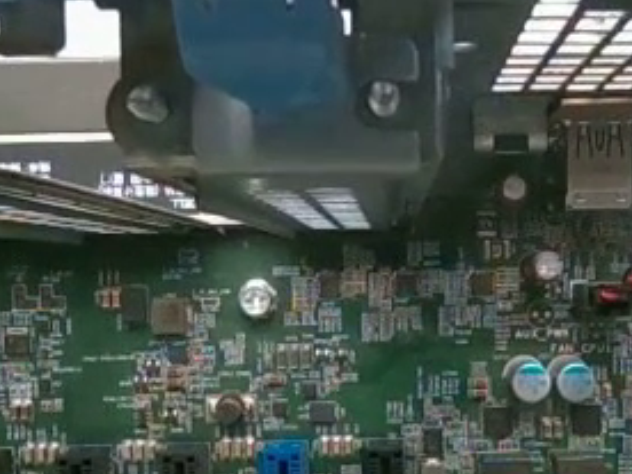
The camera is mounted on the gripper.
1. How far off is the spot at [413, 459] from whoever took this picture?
186 millimetres
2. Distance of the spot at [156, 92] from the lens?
81 millimetres
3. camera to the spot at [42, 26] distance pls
82 millimetres
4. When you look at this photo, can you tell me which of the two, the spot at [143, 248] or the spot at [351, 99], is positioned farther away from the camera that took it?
the spot at [143, 248]
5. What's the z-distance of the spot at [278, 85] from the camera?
72 millimetres
